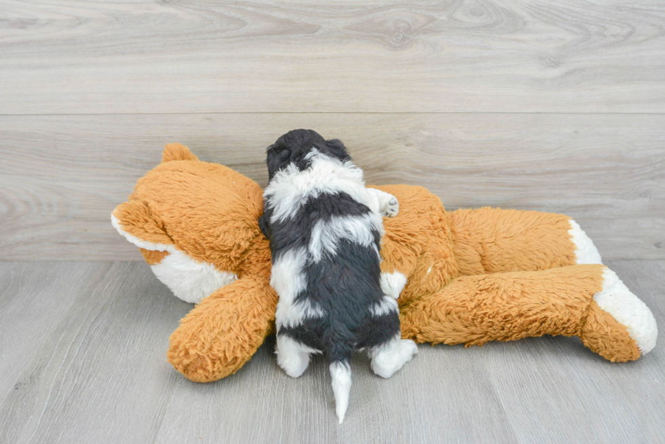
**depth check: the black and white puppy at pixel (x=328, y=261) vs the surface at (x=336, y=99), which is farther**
the surface at (x=336, y=99)

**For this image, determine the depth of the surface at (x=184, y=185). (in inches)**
24.1 inches

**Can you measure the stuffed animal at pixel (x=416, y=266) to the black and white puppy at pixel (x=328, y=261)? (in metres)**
0.119 metres

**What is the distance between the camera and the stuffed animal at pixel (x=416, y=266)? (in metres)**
0.611 metres

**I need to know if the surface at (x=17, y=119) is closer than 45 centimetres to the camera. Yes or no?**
no

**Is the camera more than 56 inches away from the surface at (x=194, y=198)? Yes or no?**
no

